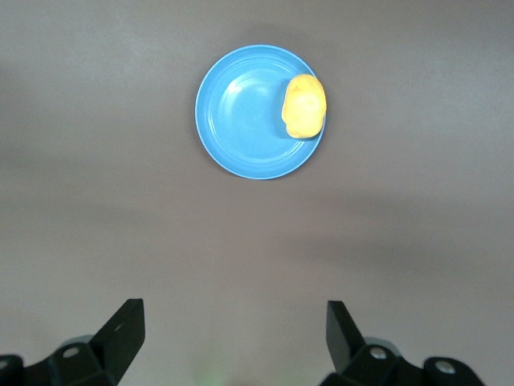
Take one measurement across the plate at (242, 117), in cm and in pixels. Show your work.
Actual span ≈ 20.2 cm
Opposite edges: (243, 46), (272, 178)
Span in pixels = √((272 − 243)² + (178 − 46)²) = 135 px
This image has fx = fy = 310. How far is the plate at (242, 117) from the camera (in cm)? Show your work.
Depth = focal length × actual span ÷ span in pixels = 310 × 20.2 ÷ 135 = 46.4 cm
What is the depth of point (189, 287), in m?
0.575
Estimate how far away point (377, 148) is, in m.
0.506
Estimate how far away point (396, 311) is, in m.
0.578
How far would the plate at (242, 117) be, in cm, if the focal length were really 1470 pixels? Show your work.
Depth = focal length × actual span ÷ span in pixels = 1470 × 20.2 ÷ 135 = 220.0 cm
